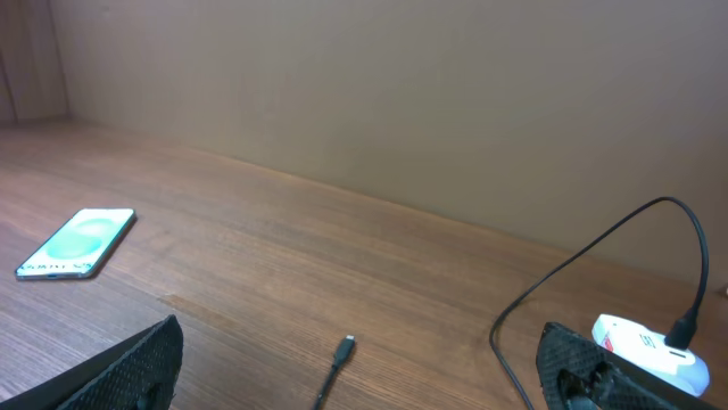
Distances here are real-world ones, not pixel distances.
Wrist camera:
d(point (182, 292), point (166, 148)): 19.3 in.
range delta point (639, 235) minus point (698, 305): 9.0 in.
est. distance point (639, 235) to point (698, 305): 10.4 in.
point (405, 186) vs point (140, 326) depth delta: 12.4 in.
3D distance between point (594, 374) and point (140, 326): 14.3 in.
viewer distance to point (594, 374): 2.8 in.
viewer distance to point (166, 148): 30.1 in.
